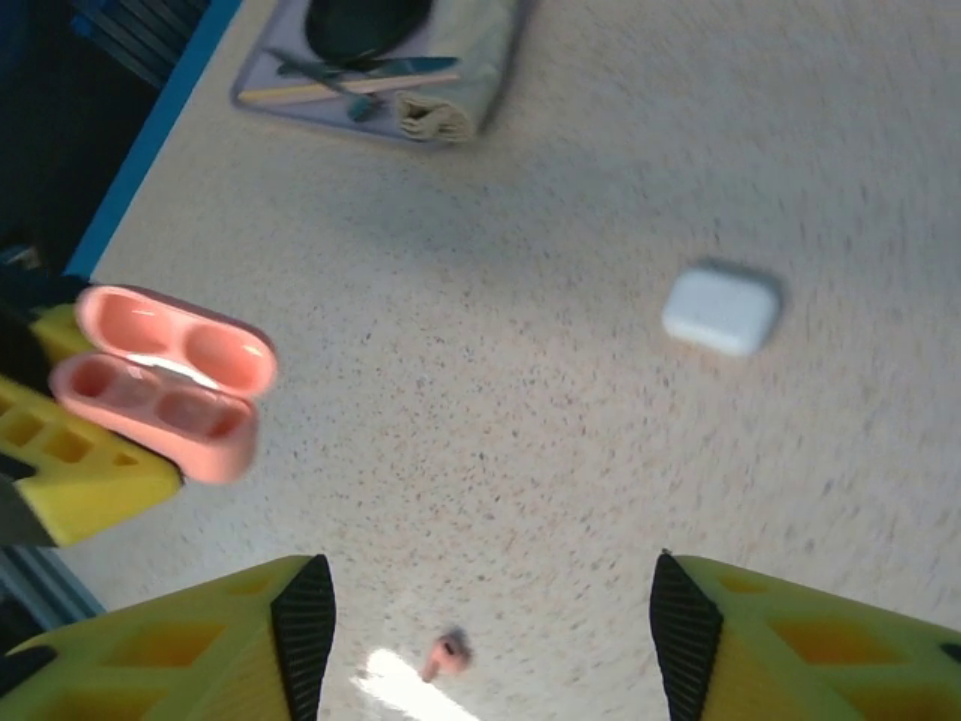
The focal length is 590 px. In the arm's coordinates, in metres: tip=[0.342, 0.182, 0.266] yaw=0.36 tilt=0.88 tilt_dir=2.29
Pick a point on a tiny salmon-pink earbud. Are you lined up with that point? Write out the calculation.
Tiny salmon-pink earbud: pixel (445, 652)
Going straight down, the gripper lands at: (676, 582)
Error right in the image ≈ -0.134 m
Error up in the image ≈ -0.038 m
Image right, in the arm's axes = (cos(yaw), sin(yaw)) = (cos(0.36), sin(0.36)) = (0.936, 0.352)
Image up, in the arm's axes = (-sin(yaw), cos(yaw)) = (-0.352, 0.936)
Move = error right · image right + error up · image up = -0.134 · (0.936, 0.352) + (-0.038) · (-0.352, 0.936) = (-0.112, -0.083) m
New position = tip + move = (0.342, 0.182) + (-0.112, -0.083) = (0.230, 0.099) m
Length of the move = √((-0.112)² + (-0.083)²) = 0.139 m
Lined up (within 0.02 m)? 0.139 ≥ 0.02, so no
